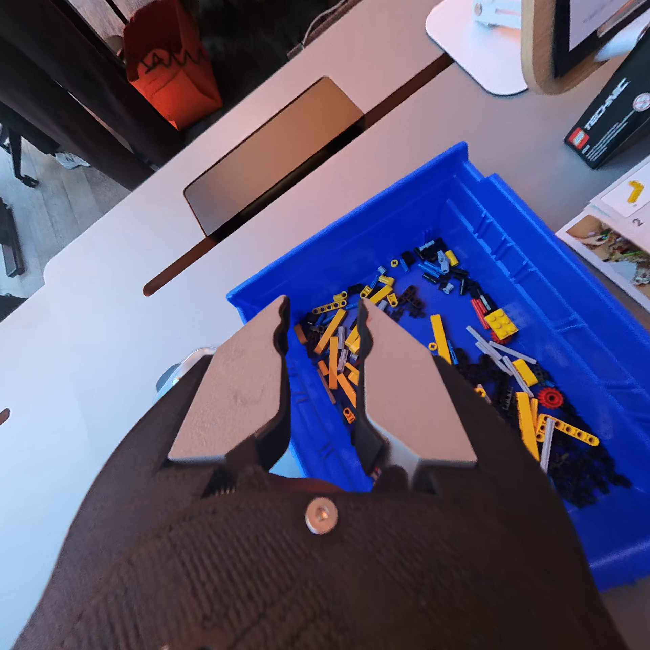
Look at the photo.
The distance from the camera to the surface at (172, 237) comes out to thirty-nine centimetres.
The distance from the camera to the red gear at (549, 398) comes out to twenty-three centimetres.
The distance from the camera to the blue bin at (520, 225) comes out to eighteen centimetres.
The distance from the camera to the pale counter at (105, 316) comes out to thirty-nine centimetres.
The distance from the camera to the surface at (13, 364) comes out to forty-five centimetres.
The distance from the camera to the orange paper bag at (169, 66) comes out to one hundred eighteen centimetres.
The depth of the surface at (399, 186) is twenty centimetres.
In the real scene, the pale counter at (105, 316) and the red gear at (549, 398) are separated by fifty-three centimetres, point to point.
